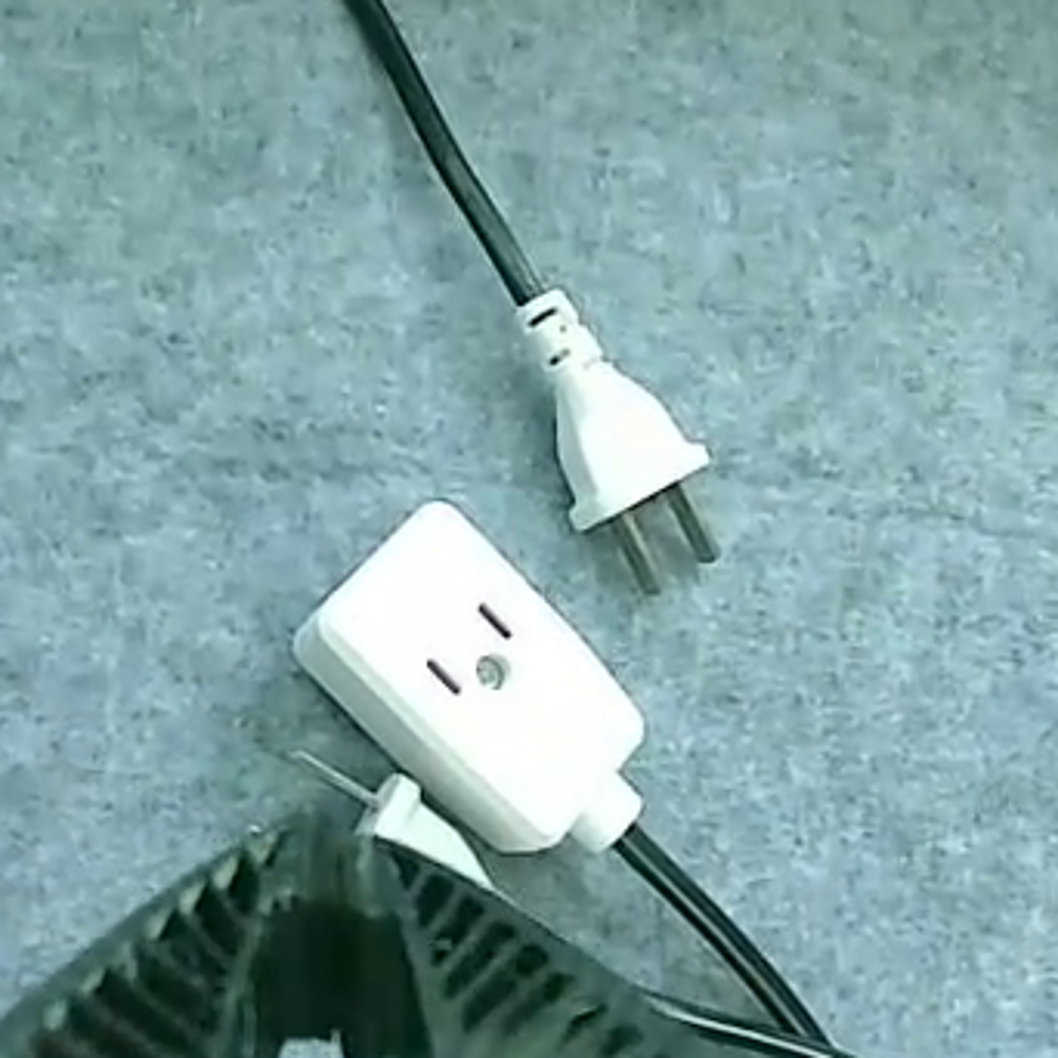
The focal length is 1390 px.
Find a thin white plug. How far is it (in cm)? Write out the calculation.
Position in the image: (629, 459)
Edge pixels: (566, 480), (653, 401)
Span in pixels = sqrt((653 - 566)**2 + (480 - 401)**2) = 118 px
Physical span ~ 2.0 cm
Distance = focal length * physical span / span in pixels = 1390 * 2.0 / 118 = 23.6 cm
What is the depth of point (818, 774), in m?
0.240
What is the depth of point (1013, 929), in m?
0.241
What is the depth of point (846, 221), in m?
0.276
